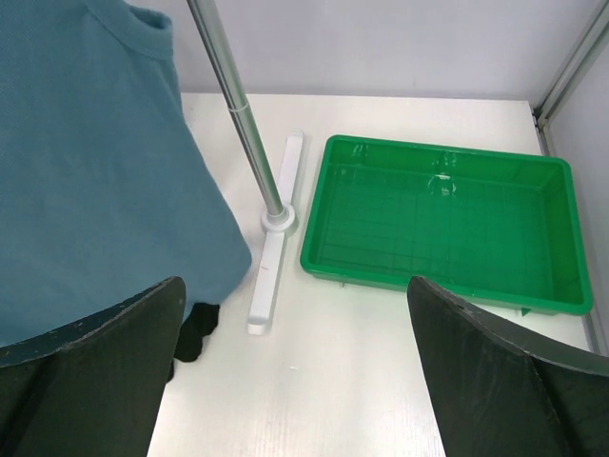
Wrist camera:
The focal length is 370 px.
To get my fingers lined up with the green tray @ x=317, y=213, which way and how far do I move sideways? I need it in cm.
right 2.3
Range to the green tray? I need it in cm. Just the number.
54.7
